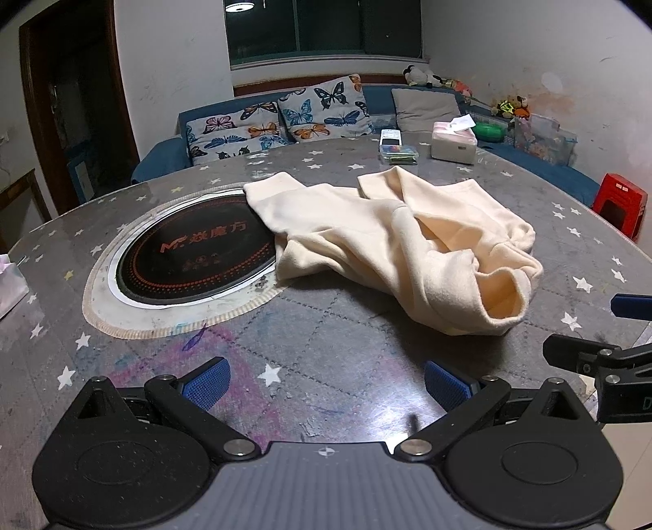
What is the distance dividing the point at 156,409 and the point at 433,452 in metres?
0.084

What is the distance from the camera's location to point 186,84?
1.541 metres

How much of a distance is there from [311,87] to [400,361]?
2036mm

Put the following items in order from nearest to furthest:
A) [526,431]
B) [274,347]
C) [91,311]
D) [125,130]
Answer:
[526,431], [274,347], [91,311], [125,130]

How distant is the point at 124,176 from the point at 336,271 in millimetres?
3575

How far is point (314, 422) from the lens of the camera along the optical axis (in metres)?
0.160

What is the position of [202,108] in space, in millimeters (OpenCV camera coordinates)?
(-817, -1163, 1616)

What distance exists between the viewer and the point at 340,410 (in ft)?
0.543

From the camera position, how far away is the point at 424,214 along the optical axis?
27.0 cm

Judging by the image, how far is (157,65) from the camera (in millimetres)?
1372

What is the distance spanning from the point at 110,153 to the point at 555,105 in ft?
13.979

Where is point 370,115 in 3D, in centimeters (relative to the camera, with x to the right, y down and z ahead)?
(31.3, -123.4, 193.7)

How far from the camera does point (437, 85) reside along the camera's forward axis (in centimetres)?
201.1

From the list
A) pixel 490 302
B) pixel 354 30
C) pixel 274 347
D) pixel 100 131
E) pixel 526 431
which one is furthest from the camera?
pixel 100 131

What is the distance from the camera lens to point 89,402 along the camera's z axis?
68 millimetres

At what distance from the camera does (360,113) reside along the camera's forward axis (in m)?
1.828

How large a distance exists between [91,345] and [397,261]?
0.271 meters

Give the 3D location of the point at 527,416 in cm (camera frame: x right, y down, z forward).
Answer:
(5.4, 3.5, 6.3)

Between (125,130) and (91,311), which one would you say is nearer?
(91,311)

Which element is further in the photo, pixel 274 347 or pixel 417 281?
pixel 274 347

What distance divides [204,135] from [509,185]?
69.19 inches

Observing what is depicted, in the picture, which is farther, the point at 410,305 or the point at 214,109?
the point at 214,109

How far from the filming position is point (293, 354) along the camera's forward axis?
0.199 meters
